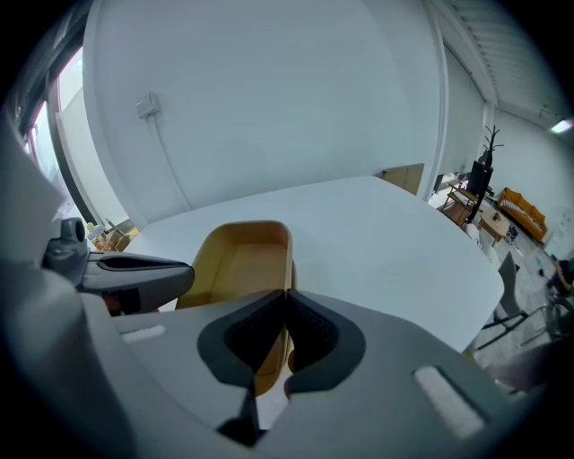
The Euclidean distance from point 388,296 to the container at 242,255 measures 0.226 m.
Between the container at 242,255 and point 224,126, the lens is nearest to the container at 242,255.
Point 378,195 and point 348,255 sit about 0.271 m from each other.
